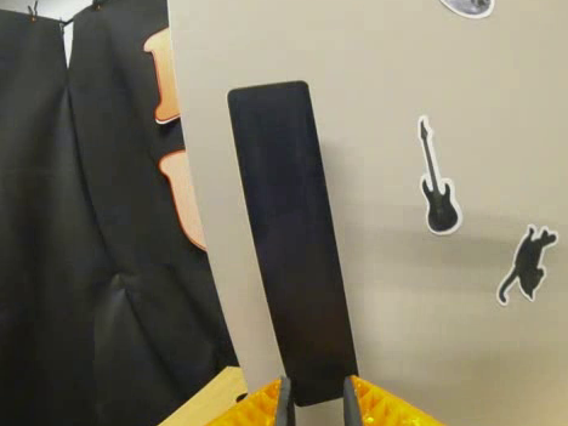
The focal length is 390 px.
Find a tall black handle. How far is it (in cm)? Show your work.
Pixel: (294, 232)
Endpoints: (256, 250), (334, 236)
Span in the image = √((334 - 256)² + (250 - 236)²) = 79 px
True span ≈ 2.6 cm
Depth = focal length · true span / span in the image = 390 · 2.6 / 79 = 12.8 cm
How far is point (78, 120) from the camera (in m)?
0.50
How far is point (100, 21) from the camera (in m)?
0.46
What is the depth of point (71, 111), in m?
0.49
